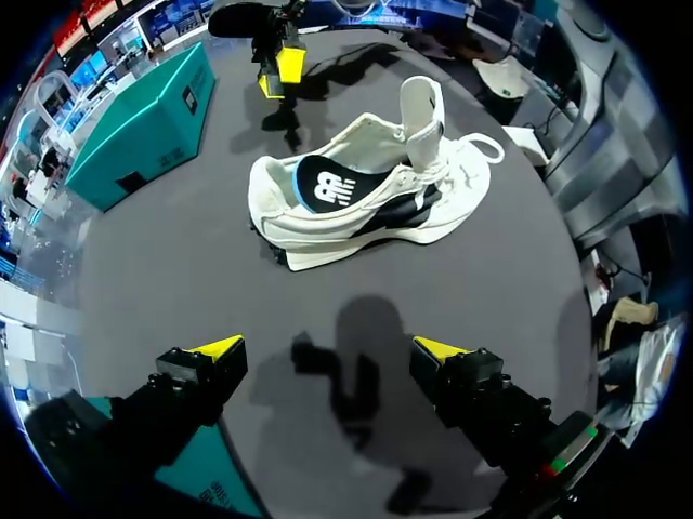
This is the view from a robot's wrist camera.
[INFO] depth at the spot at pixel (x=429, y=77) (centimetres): 39.2
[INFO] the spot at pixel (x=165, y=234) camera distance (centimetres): 27.5
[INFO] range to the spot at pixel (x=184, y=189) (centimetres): 29.9
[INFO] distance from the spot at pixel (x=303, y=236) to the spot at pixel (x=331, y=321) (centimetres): 9.6
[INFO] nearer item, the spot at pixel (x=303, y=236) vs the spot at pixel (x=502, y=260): spot at pixel (x=303, y=236)
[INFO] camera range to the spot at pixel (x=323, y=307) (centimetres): 23.9
